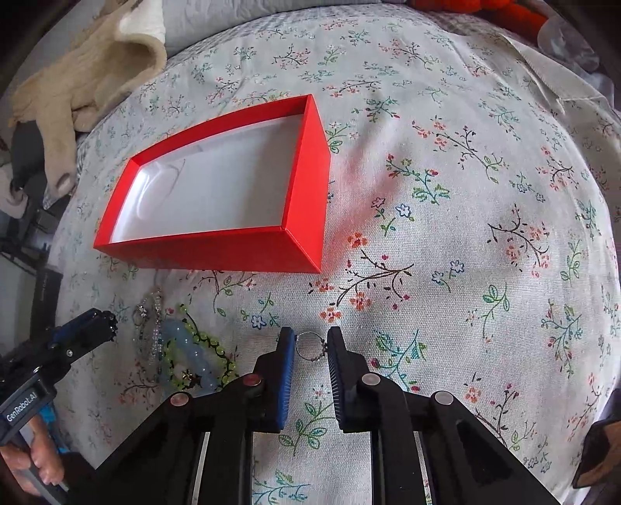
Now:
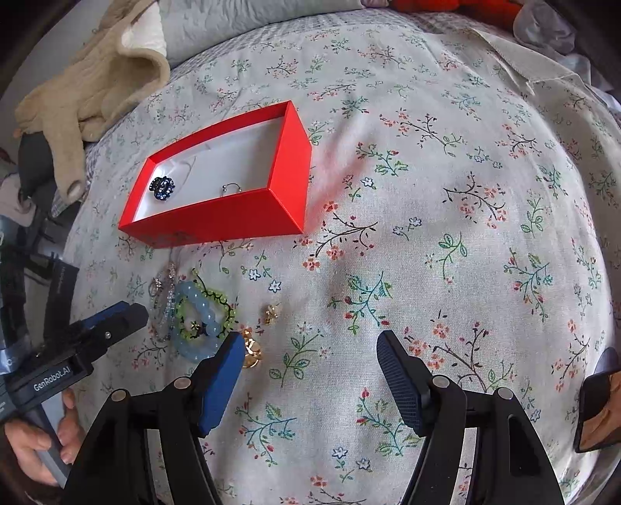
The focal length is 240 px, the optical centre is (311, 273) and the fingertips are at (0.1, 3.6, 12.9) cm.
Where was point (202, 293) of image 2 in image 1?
[193, 337]
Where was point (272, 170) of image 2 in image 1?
[289, 200]
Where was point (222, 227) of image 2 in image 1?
[217, 259]
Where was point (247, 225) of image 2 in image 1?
[251, 260]
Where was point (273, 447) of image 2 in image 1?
out of view
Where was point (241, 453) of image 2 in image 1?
out of view
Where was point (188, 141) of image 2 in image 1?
[177, 139]
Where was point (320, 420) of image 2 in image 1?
[336, 487]
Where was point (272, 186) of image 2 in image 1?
[288, 223]
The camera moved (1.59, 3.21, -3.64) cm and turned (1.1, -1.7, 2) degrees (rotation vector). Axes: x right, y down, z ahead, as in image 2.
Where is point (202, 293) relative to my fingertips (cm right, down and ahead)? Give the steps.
Match in image 1: (193, 337)
Lens distortion: too large to triangulate
Estimated depth ≈ 18.0 cm
Right of the camera ≈ -8.9 cm
Down from the camera ≈ 1.6 cm
Offset = (right, down, depth) - fingertips = (-8.9, 1.6, 18.0) - (0.1, 3.6, 12.9) = (-9.0, -2.0, 5.1) cm
Is that point where the fingertips would close? no
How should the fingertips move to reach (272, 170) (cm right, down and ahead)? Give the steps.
Match in image 1: (289, 200)
Lens distortion: too large to triangulate
Estimated depth ≈ 12.6 cm
Right of the camera ≈ -2.2 cm
Down from the camera ≈ -5.8 cm
Offset = (right, down, depth) - fingertips = (-2.2, -5.8, 12.6) - (0.1, 3.6, 12.9) = (-2.3, -9.4, -0.3) cm
Is that point where the fingertips would close? no
